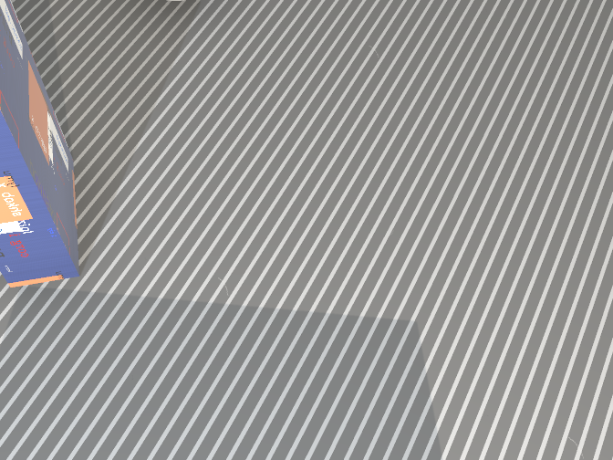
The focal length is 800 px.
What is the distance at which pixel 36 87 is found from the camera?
1.497ft

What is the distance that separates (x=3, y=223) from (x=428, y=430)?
259 mm

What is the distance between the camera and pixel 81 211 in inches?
20.55

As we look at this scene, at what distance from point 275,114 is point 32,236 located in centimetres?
19.5

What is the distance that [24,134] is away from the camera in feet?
1.332

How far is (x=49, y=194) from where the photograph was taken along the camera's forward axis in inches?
17.52

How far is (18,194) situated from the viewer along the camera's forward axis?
41.8 cm

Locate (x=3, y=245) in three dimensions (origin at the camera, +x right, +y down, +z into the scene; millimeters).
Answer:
(-169, 9, 453)

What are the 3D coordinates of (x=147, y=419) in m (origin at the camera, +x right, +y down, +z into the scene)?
(-0.088, 0.105, 0.448)

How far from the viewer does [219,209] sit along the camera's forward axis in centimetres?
52.4

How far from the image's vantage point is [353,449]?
0.439 meters

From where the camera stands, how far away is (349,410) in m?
0.451

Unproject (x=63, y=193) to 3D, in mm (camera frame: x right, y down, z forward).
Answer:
(-146, -22, 487)

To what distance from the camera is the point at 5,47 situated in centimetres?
39.6

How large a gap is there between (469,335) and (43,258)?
0.256m
